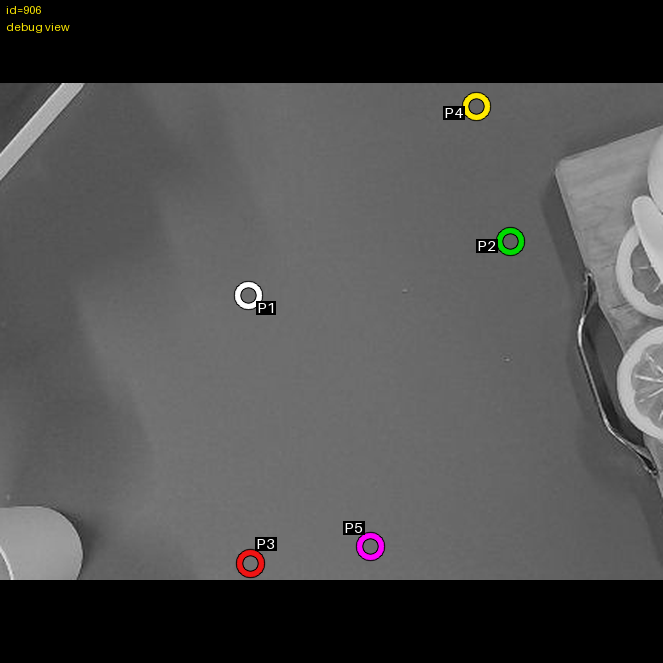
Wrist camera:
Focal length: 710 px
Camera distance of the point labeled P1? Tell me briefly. 42.0 cm, roughly.
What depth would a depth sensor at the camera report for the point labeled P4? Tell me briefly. Looks like 40.6 cm.
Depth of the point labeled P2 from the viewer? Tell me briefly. That's 39.6 cm.
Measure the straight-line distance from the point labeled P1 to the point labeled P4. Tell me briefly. roughly 16.7 cm
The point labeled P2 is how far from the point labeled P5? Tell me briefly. approx 18.9 cm
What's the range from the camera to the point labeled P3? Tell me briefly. Roughly 40.6 cm.
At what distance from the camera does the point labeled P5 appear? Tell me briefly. Around 39.5 cm.
